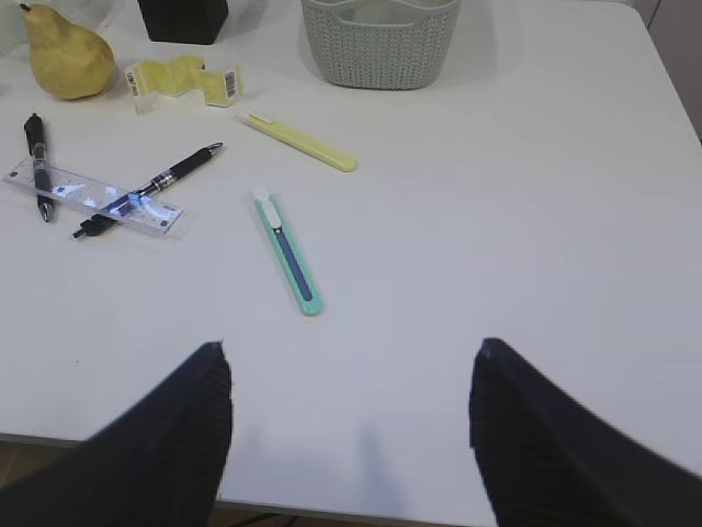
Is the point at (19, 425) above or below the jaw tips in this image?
below
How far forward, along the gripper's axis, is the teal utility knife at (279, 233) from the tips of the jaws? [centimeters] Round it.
29
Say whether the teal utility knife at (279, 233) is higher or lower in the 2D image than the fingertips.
higher
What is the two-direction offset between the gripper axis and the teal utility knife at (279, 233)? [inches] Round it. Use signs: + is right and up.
[-2, -4]
